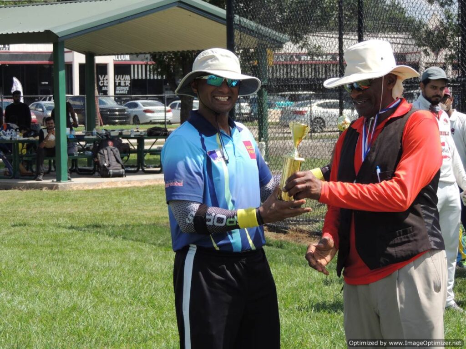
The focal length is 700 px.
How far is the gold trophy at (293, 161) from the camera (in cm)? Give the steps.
Endpoints: (300, 123), (286, 201)
Real size ≈ 35.6 cm
Size in the image = √((300 - 286)² + (201 - 123)²) = 79 px
Distance = focal length × real size / size in the image = 700 × 35.6 / 79 = 315.4 cm
